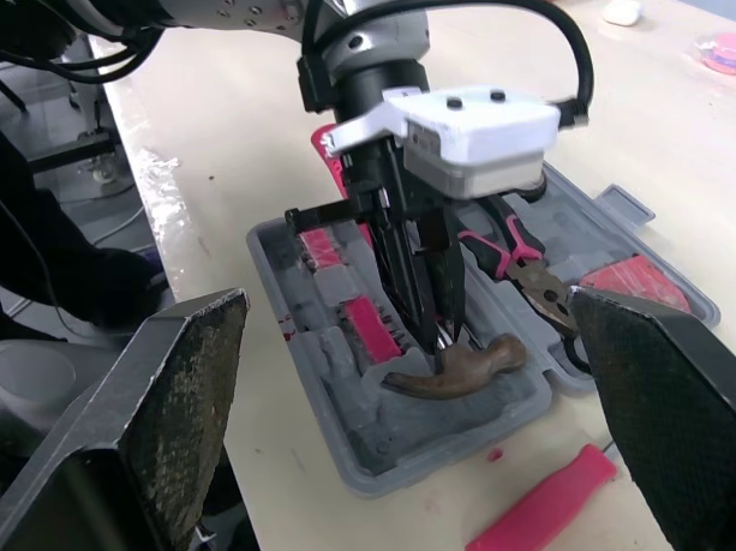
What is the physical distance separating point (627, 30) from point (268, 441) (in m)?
0.662

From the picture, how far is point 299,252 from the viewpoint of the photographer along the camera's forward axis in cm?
32.8

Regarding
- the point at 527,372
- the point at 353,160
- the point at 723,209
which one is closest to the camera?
the point at 353,160

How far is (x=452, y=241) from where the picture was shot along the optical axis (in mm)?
231

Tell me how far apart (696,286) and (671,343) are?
305 millimetres

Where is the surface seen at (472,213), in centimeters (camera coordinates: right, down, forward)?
(7.6, -4.5, 34.4)

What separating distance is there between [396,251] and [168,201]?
24.5 cm

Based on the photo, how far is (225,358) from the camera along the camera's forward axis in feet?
0.289

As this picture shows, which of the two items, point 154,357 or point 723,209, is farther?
point 723,209

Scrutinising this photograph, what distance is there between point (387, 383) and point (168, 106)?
397 mm

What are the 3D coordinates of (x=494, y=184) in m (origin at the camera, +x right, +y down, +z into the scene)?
(0.043, -0.031, 0.160)

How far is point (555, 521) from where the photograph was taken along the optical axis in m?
0.214

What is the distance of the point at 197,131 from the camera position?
45.3cm

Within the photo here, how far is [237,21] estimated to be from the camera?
0.767 ft

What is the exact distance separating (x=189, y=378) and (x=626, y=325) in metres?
0.073

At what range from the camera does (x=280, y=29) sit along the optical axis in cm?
23.6

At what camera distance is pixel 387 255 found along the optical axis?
0.750 feet

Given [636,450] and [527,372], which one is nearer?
[636,450]

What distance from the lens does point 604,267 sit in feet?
1.002

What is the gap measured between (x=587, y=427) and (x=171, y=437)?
0.245 metres

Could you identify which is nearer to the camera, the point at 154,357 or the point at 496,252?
the point at 154,357

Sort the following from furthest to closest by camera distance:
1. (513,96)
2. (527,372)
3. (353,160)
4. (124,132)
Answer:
(124,132), (527,372), (353,160), (513,96)

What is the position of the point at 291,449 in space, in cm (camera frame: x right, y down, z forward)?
(-4.1, 9.1, 24.5)
